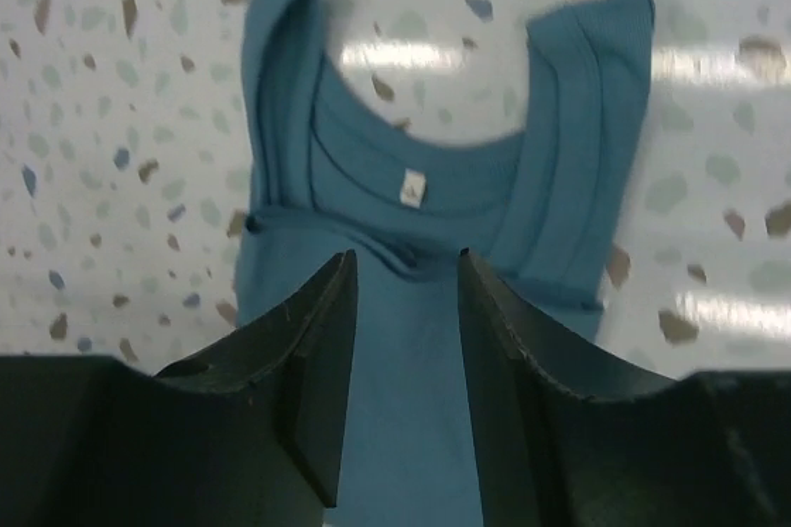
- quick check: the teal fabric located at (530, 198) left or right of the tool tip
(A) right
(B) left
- A
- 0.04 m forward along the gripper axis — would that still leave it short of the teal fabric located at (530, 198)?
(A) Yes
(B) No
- A
